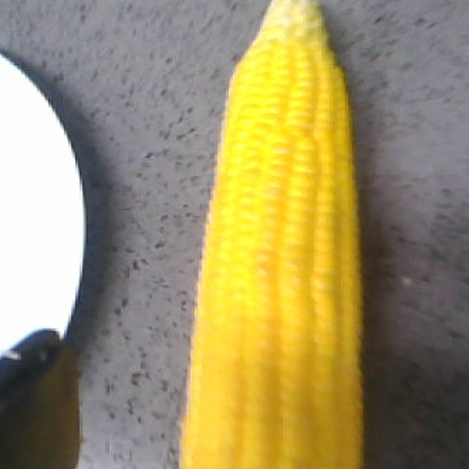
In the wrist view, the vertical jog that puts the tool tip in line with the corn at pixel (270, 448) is 5.6 cm down.
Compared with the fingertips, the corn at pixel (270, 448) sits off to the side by 0.7 cm left.
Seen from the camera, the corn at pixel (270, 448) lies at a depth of 18.0 cm.
